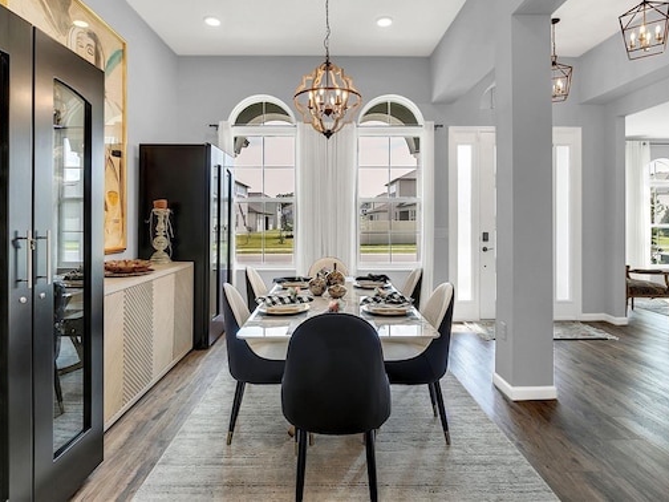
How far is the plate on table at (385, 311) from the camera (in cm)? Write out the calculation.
Opposite edges: (360, 309), (410, 311)
Real span ~ 27.6 cm
Span in the image = sqrt((410 - 360)**2 + (311 - 309)**2) = 50 px
Focal length ~ 440 px
Depth = focal length * real span / span in the image = 440 * 27.6 / 50 = 242.9 cm
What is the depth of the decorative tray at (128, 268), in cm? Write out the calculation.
Opposite edges: (104, 269), (152, 267)
Real span ~ 36.1 cm
Span in the image = sqrt((152 - 104)**2 + (269 - 267)**2) = 48 px
Depth = focal length * real span / span in the image = 440 * 36.1 / 48 = 330.9 cm
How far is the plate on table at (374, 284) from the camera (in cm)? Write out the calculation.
Opposite edges: (354, 284), (390, 285)
Real span ~ 27.4 cm
Span in the image = sqrt((390 - 354)**2 + (285 - 284)**2) = 36 px
Depth = focal length * real span / span in the image = 440 * 27.4 / 36 = 334.9 cm
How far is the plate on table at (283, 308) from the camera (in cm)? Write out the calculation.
Opposite edges: (257, 310), (309, 309)
Real span ~ 28.8 cm
Span in the image = sqrt((309 - 257)**2 + (310 - 309)**2) = 52 px
Depth = focal length * real span / span in the image = 440 * 28.8 / 52 = 243.7 cm
